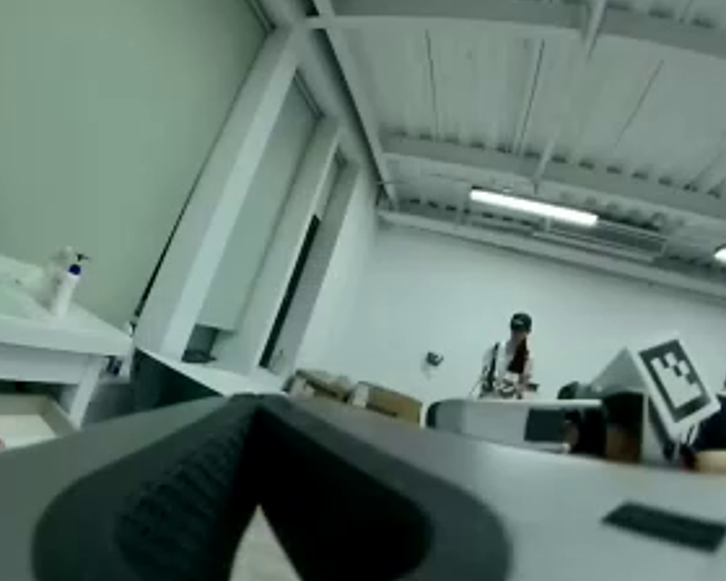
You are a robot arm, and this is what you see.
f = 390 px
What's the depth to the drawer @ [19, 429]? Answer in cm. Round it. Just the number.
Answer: 66
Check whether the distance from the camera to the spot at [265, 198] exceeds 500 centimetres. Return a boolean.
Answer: false
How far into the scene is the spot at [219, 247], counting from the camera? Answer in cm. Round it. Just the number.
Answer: 198
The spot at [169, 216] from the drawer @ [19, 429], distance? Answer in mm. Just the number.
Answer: 1357
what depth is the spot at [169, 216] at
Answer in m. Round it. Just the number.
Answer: 1.79
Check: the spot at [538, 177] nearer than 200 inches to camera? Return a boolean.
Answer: true
